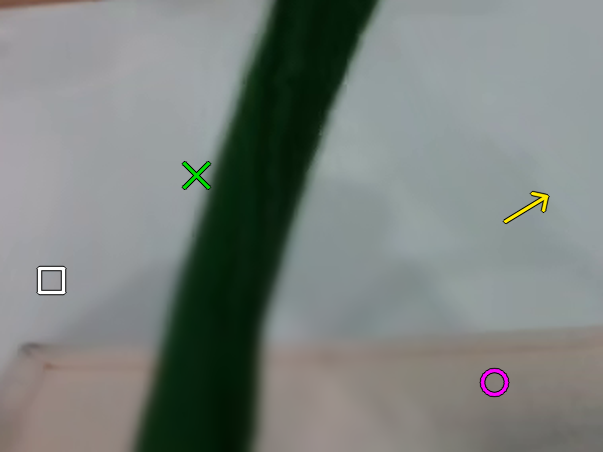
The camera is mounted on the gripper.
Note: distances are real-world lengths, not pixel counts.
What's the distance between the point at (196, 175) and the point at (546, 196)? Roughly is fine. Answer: 18 cm.
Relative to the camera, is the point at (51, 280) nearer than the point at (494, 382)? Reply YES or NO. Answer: NO.
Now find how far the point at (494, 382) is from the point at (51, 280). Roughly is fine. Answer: 20 cm.
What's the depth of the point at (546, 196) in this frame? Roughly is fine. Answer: 46 cm.
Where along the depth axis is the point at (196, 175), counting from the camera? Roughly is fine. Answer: 50 cm.
